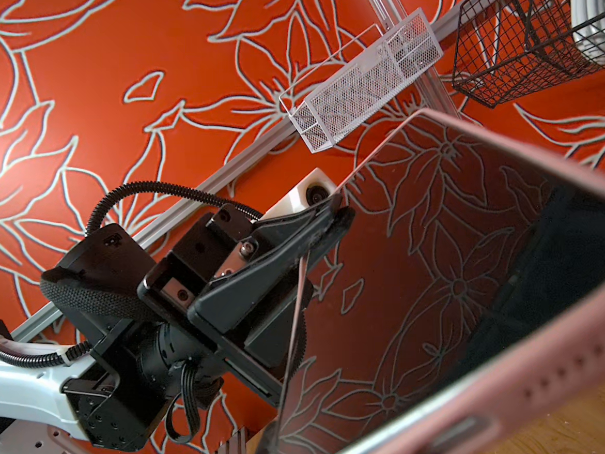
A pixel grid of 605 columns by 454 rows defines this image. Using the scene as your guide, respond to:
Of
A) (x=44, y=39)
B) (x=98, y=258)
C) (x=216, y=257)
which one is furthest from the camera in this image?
(x=44, y=39)

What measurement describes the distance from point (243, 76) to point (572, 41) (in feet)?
1.726

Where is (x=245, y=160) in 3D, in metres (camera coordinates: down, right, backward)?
(-0.120, -0.110, -0.684)

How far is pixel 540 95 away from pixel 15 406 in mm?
767

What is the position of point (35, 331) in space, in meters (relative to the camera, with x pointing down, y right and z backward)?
(0.178, -0.483, -0.630)

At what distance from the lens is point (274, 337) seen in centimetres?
16.6

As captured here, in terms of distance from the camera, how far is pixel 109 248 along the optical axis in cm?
23.6

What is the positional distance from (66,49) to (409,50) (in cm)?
59.8

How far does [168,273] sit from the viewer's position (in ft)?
0.599

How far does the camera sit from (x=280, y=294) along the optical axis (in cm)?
16.4

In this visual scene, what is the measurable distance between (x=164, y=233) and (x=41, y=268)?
0.744 ft

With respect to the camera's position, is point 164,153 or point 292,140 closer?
point 164,153

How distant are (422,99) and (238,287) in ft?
2.407

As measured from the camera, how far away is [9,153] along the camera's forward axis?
0.618 meters

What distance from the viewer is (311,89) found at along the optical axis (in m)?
0.718

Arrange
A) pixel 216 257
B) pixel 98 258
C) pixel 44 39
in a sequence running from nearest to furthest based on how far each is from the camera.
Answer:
1. pixel 216 257
2. pixel 98 258
3. pixel 44 39

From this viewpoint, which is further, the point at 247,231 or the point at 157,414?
the point at 157,414

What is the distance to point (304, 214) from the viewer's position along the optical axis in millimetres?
171

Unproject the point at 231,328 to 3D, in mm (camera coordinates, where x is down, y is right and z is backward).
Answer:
(46, -34, -165)

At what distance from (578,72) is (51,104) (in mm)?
775

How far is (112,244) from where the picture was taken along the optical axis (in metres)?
0.241

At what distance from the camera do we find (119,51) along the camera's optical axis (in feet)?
2.104

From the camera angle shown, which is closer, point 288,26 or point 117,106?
point 117,106
